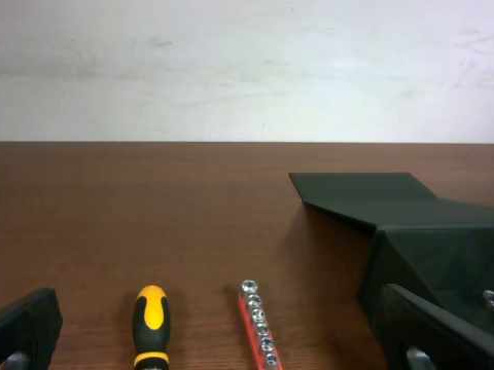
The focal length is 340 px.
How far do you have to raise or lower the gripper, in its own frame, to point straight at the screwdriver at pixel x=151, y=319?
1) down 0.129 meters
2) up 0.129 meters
1
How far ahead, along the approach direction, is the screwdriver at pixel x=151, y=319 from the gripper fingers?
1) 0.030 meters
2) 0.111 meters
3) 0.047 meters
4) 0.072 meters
2
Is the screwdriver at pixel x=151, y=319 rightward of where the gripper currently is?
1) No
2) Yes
1
